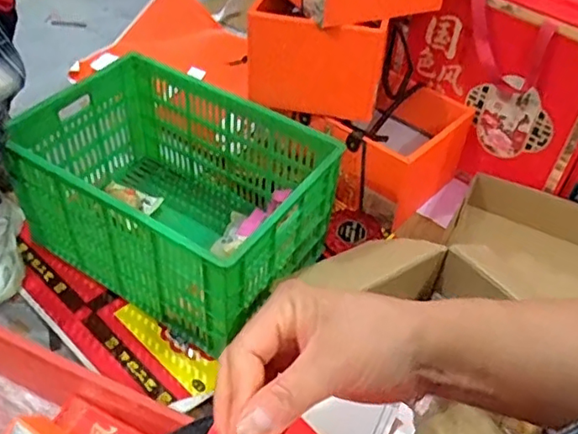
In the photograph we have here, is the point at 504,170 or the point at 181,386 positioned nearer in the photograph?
the point at 181,386

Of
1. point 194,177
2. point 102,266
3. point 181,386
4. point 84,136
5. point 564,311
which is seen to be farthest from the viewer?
point 194,177

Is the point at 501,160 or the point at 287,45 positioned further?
the point at 501,160

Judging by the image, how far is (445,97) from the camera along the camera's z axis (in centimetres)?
120.9

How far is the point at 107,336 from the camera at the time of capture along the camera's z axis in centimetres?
95.9

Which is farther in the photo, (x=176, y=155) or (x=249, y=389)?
(x=176, y=155)

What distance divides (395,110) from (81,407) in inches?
34.89

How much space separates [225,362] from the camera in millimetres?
289

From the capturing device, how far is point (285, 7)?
3.720 ft

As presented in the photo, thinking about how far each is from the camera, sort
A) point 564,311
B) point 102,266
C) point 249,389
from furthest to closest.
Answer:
point 102,266 → point 564,311 → point 249,389

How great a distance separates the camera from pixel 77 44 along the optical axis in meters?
1.701

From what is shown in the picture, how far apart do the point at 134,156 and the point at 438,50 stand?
2.203ft

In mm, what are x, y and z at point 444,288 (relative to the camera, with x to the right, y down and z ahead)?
(246, 114, 913)

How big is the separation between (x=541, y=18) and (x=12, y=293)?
3.357ft

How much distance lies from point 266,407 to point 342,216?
3.052 feet

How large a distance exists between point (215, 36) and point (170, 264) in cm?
96.9

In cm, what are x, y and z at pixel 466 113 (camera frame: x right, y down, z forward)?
(36.4, -21.1, 117.4)

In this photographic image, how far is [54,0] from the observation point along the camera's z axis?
6.122 feet

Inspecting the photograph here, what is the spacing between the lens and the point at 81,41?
5.574 feet

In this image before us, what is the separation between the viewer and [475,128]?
1.185m

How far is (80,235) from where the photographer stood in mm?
954

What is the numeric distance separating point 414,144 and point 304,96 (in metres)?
0.343

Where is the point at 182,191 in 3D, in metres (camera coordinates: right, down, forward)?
(-0.223, -0.054, 1.204)
